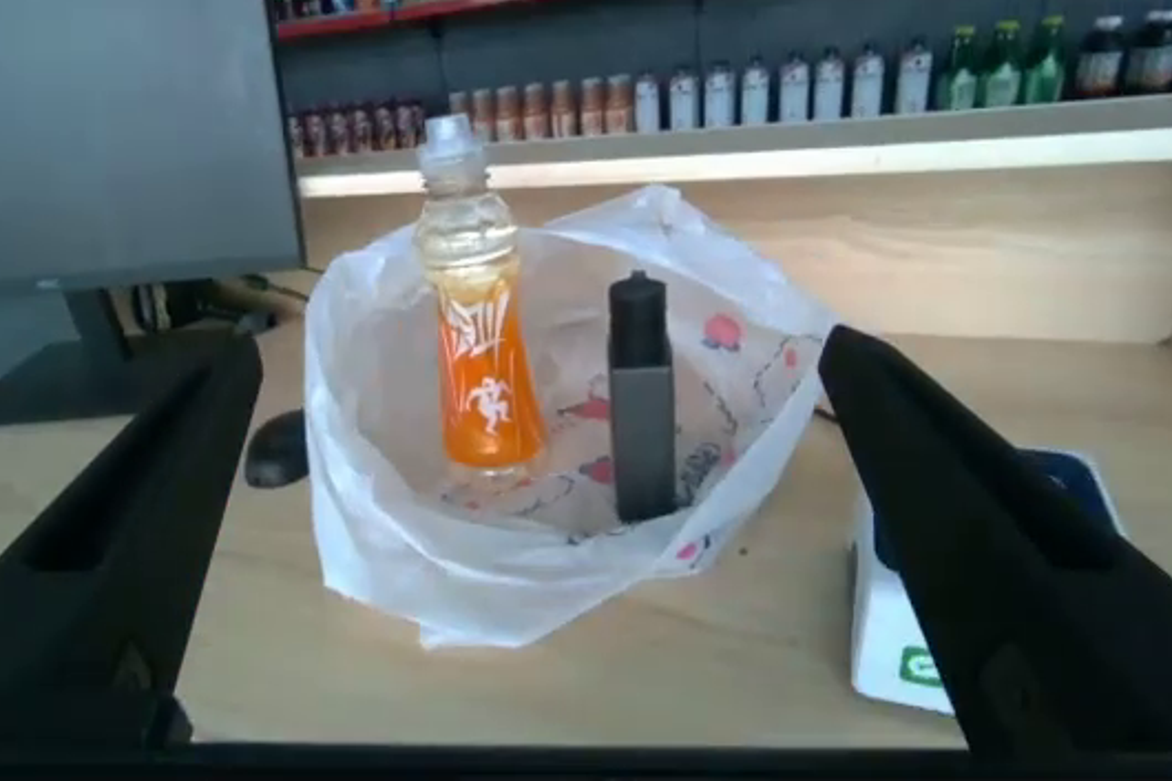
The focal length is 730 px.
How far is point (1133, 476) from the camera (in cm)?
43.2
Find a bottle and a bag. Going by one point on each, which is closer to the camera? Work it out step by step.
Bottle: pixel (492, 423), depth ≈ 48.1 cm
Bag: pixel (487, 563), depth ≈ 39.8 cm
Comparison: 39.8 < 48.1
Answer: bag
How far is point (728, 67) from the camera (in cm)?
197.4
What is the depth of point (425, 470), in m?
0.51
